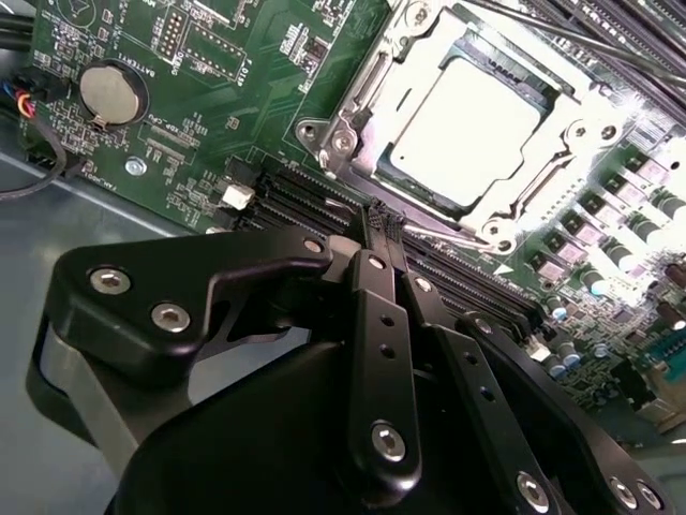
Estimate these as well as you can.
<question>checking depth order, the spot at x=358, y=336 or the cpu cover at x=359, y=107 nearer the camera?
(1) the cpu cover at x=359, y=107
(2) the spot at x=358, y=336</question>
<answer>2</answer>
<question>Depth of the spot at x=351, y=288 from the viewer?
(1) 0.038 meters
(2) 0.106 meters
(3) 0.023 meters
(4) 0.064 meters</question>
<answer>2</answer>
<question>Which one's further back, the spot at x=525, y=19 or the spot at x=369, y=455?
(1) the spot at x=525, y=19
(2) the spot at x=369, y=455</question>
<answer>1</answer>
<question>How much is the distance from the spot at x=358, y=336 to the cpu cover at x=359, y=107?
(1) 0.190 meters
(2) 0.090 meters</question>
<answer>2</answer>
